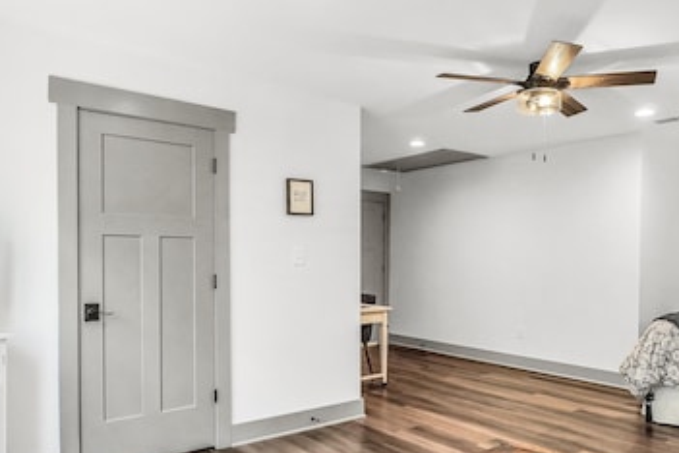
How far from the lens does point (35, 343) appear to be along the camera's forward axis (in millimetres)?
3102

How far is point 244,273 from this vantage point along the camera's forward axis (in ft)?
12.5

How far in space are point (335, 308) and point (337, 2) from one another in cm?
230

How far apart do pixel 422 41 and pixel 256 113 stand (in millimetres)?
1360

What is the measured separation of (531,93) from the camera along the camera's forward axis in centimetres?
304

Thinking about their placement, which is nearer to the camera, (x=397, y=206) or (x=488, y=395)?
(x=488, y=395)

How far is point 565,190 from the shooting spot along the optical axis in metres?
5.72

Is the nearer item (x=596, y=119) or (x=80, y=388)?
(x=80, y=388)

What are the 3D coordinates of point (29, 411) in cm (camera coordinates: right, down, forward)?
(-165, 101, 306)

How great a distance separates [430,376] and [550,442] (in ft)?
7.25

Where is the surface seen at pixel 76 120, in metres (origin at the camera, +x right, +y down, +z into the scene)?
(-1.45, -0.58, 3.29)

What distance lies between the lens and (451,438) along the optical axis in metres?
3.68

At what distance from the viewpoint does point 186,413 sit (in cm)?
355

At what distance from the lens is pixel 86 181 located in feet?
10.9

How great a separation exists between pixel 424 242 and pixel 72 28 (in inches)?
206

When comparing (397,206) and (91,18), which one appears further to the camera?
(397,206)

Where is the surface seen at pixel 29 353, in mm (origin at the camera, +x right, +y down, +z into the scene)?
(-1647, 700, 3085)

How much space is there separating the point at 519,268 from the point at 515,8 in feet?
13.5

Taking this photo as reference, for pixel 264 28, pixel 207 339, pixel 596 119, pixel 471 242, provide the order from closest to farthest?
pixel 264 28 → pixel 207 339 → pixel 596 119 → pixel 471 242

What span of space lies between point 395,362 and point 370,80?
3.85m

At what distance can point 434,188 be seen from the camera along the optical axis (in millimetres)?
7391

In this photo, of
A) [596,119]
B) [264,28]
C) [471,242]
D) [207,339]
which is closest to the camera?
[264,28]

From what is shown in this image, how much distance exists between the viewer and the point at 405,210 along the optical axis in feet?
25.8
